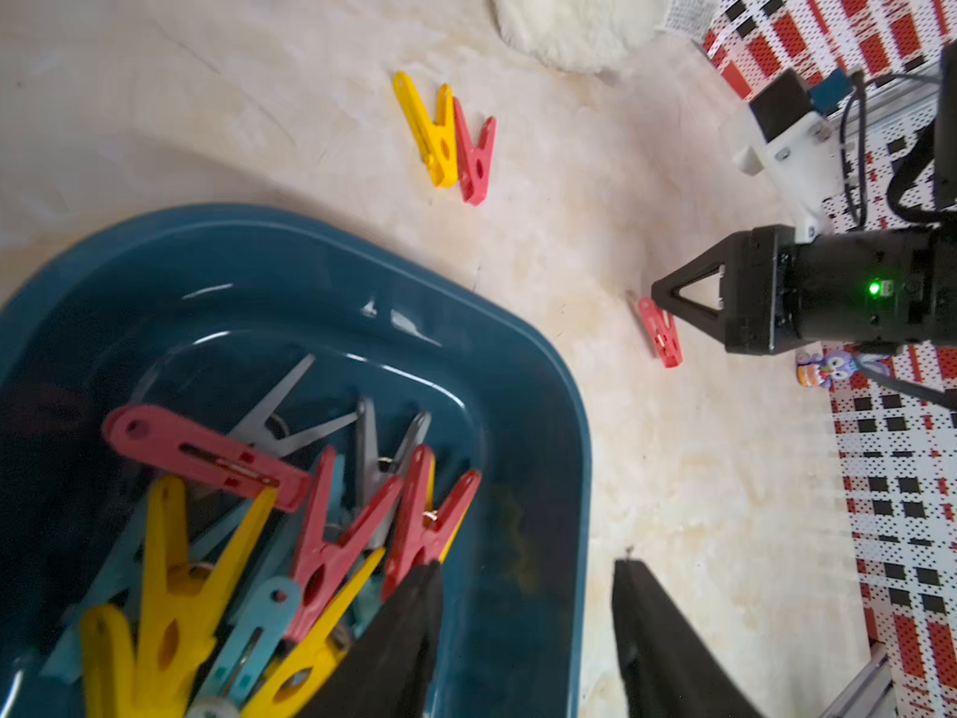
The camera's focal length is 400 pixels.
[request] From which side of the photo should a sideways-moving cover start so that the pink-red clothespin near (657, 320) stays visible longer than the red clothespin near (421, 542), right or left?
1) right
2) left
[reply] 2
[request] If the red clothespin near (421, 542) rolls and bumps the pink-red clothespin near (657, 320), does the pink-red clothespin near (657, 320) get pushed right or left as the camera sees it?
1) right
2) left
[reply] 1
